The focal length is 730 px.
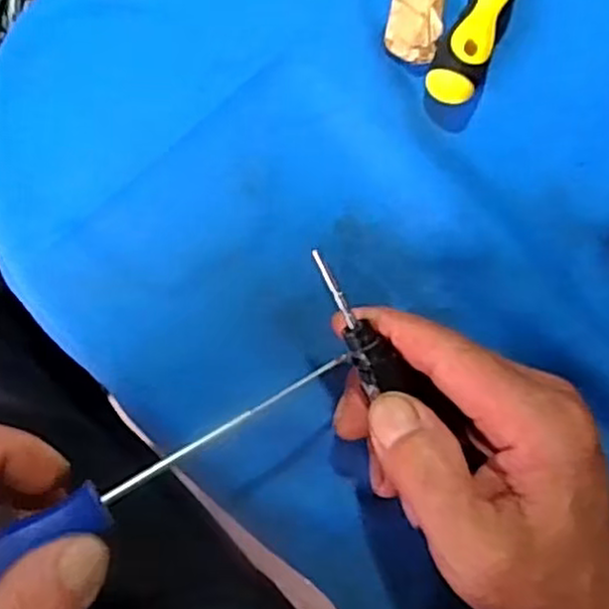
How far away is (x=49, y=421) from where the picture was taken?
0.35m

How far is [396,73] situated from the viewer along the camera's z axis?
12.95 inches

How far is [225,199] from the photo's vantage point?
31.8 cm

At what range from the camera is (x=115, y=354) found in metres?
0.31

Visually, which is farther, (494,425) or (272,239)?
(272,239)

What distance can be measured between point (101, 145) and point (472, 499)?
0.20 m

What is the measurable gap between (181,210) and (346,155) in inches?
2.99

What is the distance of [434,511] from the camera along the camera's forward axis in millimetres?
252

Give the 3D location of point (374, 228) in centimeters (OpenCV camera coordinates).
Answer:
(2.9, -3.2, 32.7)

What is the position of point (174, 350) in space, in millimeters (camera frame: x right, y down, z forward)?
(-57, 20, 308)

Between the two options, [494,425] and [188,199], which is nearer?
[494,425]

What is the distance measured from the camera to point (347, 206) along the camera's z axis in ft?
1.07

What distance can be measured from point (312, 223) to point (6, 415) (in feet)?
0.57

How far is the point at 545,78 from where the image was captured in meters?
0.34

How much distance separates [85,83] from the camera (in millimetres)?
308

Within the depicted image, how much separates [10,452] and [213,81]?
18.0cm

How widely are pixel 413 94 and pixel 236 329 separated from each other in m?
0.13

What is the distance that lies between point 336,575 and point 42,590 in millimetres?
149

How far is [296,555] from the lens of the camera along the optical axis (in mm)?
320

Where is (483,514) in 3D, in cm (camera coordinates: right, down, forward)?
(5.9, 7.1, 25.3)
